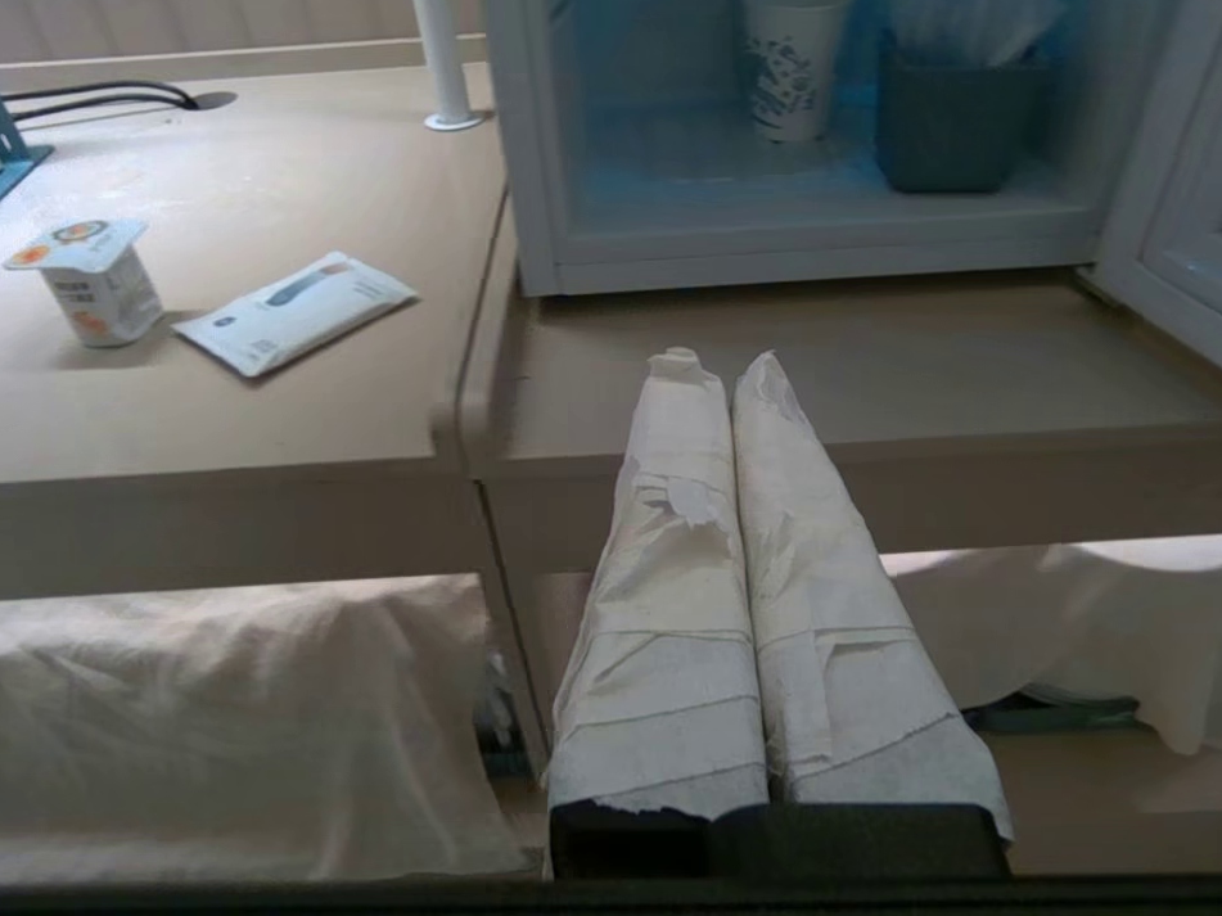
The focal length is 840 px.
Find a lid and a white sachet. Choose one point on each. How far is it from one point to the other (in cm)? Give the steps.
Lid: pixel (81, 246), depth ≈ 49.3 cm
White sachet: pixel (338, 294), depth ≈ 54.2 cm
Gap across the image ≈ 13.6 cm
Depth gap = 54.2 − 49.3 = 4.9 cm
Straight-line distance = √(gap across the image² + depth gap²) = √(13.6² + 4.9²) = 14.5 cm
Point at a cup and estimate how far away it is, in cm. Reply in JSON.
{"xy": [796, 70], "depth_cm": 54.0}
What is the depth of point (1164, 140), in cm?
42.2
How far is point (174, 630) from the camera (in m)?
0.744
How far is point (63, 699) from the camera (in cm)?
74.5
